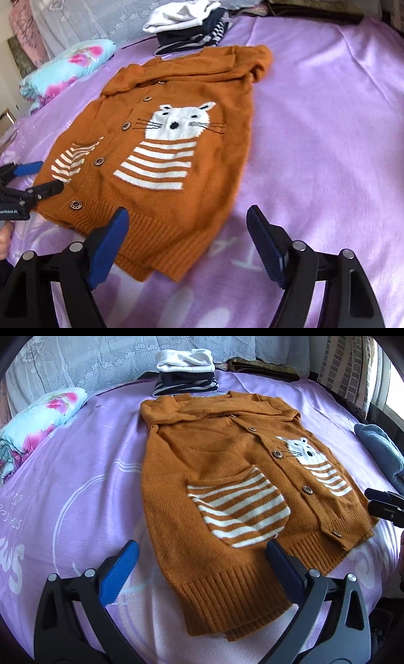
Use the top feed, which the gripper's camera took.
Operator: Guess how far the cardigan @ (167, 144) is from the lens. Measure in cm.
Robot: ~18.4 centimetres
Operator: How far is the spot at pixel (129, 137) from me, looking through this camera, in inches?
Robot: ~7.9 inches
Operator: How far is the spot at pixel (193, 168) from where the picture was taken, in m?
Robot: ~0.154 metres
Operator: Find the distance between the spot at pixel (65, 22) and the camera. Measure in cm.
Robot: ~62.5 centimetres
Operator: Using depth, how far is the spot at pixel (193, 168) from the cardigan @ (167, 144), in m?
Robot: ~0.047 metres
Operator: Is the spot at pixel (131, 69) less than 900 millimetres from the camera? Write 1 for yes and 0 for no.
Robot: 1
